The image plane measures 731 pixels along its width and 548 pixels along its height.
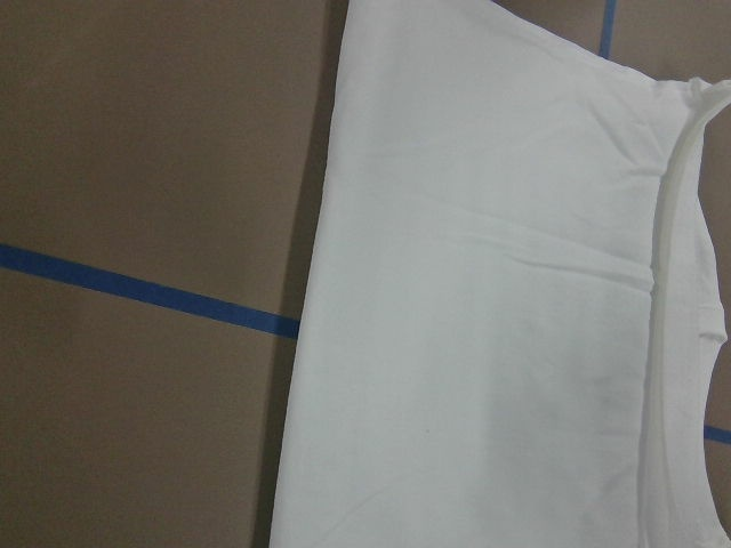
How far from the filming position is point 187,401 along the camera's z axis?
0.830 feet

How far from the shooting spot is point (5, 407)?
0.225 m

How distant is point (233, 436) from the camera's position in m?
0.259

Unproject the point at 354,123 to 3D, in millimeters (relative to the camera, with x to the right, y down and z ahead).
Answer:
(-7, -88, 306)

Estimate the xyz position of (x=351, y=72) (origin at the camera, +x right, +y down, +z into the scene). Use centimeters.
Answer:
(-0.9, -11.9, 30.8)

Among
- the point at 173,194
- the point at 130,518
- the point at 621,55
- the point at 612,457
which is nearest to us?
the point at 130,518

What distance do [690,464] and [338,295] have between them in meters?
0.284

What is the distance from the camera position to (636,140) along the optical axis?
0.393 metres

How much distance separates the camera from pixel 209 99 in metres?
0.275

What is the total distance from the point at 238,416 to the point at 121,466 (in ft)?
0.180

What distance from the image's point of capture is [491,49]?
352 mm

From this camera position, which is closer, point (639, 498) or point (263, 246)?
point (263, 246)

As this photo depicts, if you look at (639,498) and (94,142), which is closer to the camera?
(94,142)

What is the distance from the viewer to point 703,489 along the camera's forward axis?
0.376 m

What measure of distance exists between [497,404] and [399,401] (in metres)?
0.066

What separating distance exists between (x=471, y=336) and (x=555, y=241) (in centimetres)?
9.3

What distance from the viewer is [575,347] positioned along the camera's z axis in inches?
13.70

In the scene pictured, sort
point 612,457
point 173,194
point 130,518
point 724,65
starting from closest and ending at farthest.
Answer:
point 130,518
point 173,194
point 612,457
point 724,65

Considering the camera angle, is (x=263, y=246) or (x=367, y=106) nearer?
(x=263, y=246)

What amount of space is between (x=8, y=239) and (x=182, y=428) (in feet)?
0.375

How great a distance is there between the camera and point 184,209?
10.37 inches

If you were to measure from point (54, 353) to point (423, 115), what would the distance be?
9.28 inches

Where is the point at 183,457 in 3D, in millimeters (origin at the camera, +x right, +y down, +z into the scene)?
(-86, 85, 249)
